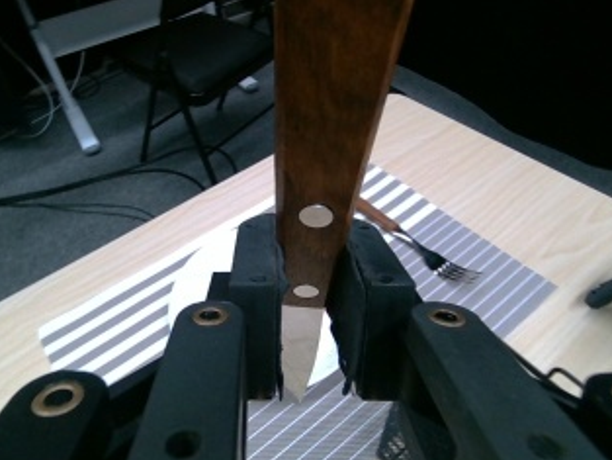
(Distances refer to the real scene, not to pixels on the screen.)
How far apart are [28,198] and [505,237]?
62.31 inches

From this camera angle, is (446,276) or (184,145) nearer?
(446,276)

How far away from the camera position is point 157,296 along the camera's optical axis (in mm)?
451

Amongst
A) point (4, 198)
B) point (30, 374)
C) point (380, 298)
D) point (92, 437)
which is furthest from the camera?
point (4, 198)

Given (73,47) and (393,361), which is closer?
(393,361)

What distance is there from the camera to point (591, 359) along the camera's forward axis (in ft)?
1.323

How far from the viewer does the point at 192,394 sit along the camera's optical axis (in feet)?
0.175

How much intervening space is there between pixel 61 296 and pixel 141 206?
103.3cm

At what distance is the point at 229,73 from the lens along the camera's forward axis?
48.50 inches

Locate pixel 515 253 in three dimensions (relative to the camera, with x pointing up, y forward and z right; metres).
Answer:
(-0.026, 0.482, 0.227)

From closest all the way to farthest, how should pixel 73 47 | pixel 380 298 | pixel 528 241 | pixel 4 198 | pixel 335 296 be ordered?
pixel 380 298 → pixel 335 296 → pixel 528 241 → pixel 4 198 → pixel 73 47

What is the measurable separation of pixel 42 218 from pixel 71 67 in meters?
0.943

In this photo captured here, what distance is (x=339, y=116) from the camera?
64 millimetres

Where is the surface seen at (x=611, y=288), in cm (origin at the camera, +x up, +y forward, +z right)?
(-5.5, 41.8, 28.3)

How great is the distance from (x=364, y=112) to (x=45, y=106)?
7.386ft

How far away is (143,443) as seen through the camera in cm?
4.6

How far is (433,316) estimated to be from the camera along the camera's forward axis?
0.242ft

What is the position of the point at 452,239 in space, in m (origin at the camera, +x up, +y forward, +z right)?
(-0.011, 0.496, 0.165)

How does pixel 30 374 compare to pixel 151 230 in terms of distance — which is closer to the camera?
pixel 30 374

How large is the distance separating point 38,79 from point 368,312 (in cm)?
228.4

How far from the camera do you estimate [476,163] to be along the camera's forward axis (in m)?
0.581

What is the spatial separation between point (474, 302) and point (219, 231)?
0.291 m

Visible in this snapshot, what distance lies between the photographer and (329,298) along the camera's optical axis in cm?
10.6
